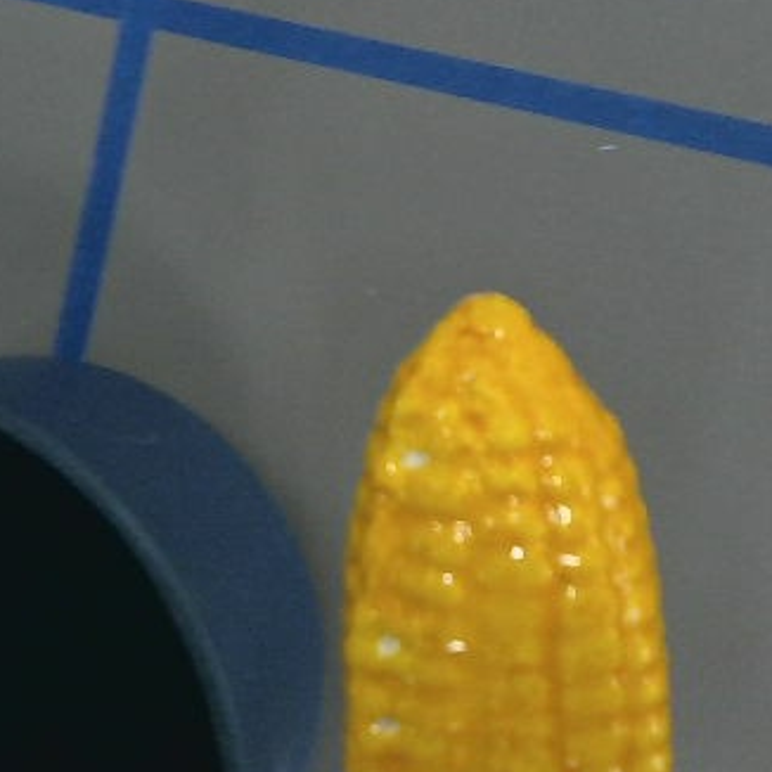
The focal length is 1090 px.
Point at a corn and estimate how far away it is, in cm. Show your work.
Location: (503, 635)
Endpoints: (347, 568), (655, 563)
Size in pixels = sqrt((655 - 347)^2 + (568 - 563)^2) = 308 px
Real size: about 5.1 cm
Distance from the camera = focal length * real size / size in pixels = 1090 * 5.1 / 308 = 18.0 cm
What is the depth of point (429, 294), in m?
0.292
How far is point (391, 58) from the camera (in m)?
0.293
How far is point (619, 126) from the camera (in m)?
0.282
